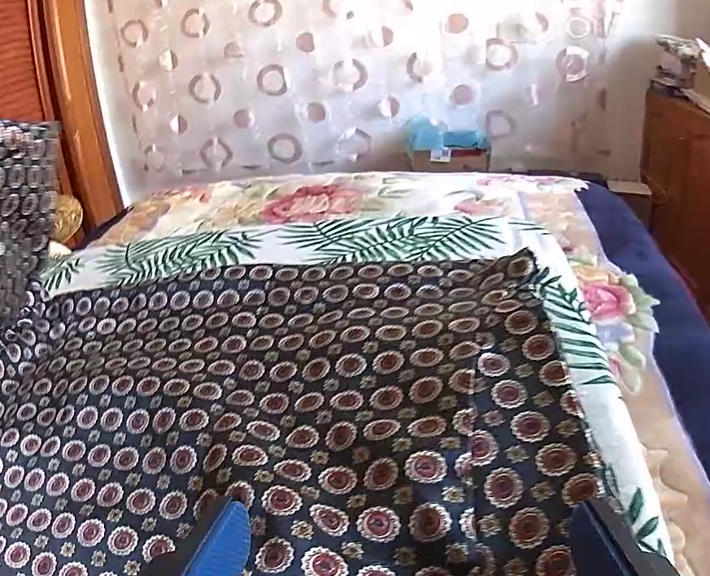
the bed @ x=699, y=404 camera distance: 21.3 in.
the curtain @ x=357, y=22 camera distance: 73.3 in.
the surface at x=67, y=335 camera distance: 13.1 in.
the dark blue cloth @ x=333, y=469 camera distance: 7.9 in.
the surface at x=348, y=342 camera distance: 10.8 in.
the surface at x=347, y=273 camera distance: 13.4 in.
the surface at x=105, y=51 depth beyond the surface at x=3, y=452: 69.1 in.
